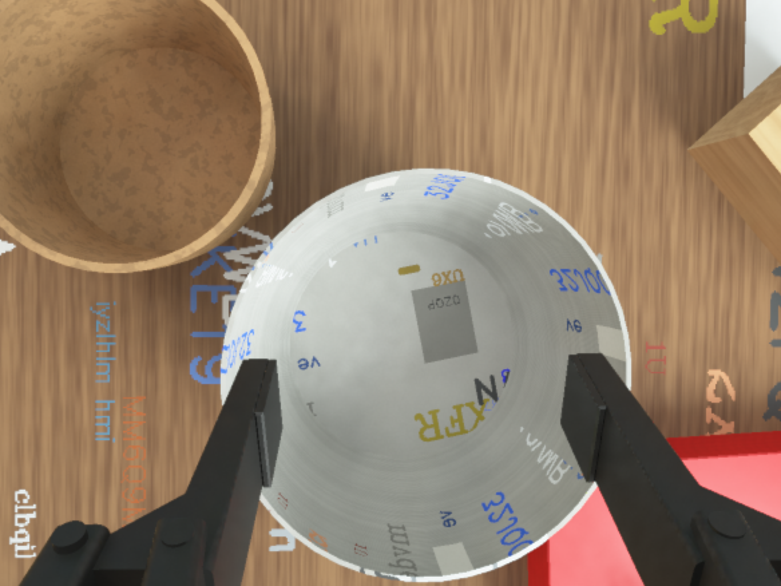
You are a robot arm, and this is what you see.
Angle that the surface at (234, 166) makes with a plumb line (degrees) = 90
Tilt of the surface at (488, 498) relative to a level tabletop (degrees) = 76
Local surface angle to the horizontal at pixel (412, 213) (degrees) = 69
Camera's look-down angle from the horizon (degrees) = 82
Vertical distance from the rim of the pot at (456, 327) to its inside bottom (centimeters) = 5.4
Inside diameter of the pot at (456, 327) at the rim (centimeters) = 10.7
